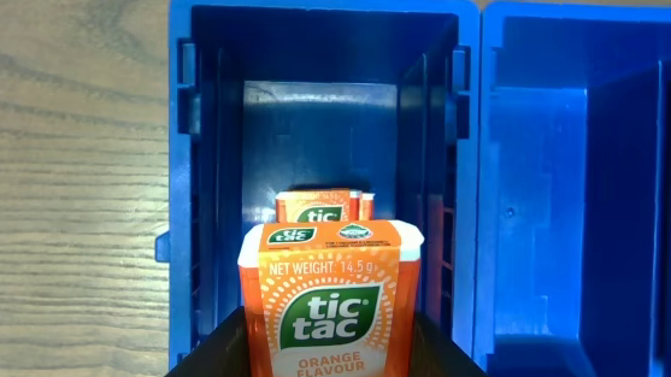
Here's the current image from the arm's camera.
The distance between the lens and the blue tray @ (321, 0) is 12cm.
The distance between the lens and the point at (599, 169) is 20cm.
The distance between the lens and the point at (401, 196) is 19cm.
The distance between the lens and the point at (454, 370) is 6cm.
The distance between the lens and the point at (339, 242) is 8cm.
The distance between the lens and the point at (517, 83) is 20cm.
